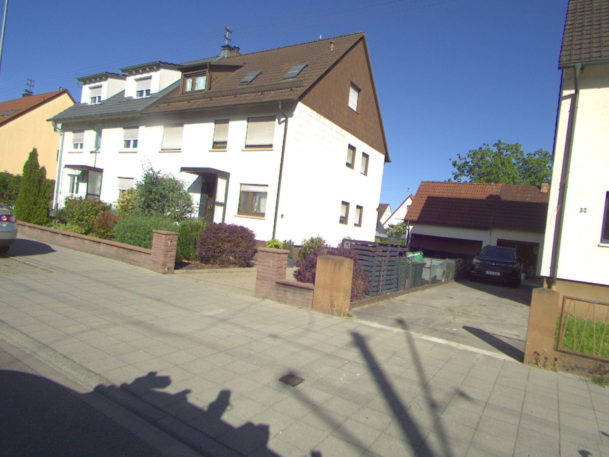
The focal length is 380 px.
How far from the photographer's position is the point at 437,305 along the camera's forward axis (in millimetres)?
8695

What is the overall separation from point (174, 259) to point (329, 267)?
4530 millimetres

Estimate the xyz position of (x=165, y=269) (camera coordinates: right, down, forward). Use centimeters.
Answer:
(-329, 95, 908)

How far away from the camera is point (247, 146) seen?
638 inches

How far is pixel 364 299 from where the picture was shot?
7738mm

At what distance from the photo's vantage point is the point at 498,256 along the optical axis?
1728 cm

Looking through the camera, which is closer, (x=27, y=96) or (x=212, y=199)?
(x=212, y=199)

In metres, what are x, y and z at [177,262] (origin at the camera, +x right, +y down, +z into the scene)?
(-3.56, 0.92, 10.79)

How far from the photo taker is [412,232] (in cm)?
2479

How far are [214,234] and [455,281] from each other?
9.55m

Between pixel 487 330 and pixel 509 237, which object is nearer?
pixel 487 330

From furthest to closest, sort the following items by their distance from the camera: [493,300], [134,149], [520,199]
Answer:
[520,199] → [134,149] → [493,300]

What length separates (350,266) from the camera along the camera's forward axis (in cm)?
640

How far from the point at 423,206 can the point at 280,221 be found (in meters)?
13.7

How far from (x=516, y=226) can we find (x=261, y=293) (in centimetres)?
1925

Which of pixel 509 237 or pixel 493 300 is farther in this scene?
pixel 509 237

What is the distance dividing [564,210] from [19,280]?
1205cm

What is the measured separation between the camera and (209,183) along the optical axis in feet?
56.6

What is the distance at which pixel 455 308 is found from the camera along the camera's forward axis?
8567 mm

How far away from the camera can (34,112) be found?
3287cm

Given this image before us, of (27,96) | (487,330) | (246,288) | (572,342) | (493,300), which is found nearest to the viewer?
(572,342)

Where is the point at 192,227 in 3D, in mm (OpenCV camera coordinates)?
(-3337, -6, 11469)

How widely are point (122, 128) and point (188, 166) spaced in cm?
608
